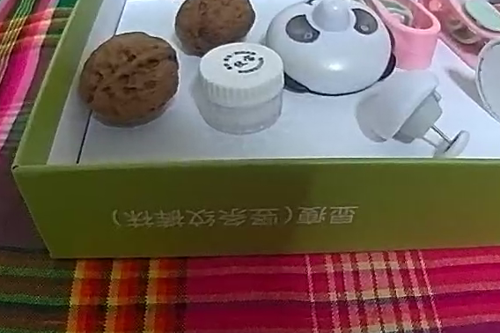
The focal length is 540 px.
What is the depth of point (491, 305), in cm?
13.4
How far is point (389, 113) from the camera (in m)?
0.178
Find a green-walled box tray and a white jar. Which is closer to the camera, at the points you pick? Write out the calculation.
Green-walled box tray: at (181, 184), depth: about 12.1 cm
White jar: at (240, 81), depth: about 16.0 cm
Comparison: 12.1 < 16.0
Closer: green-walled box tray
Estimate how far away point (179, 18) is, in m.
0.188
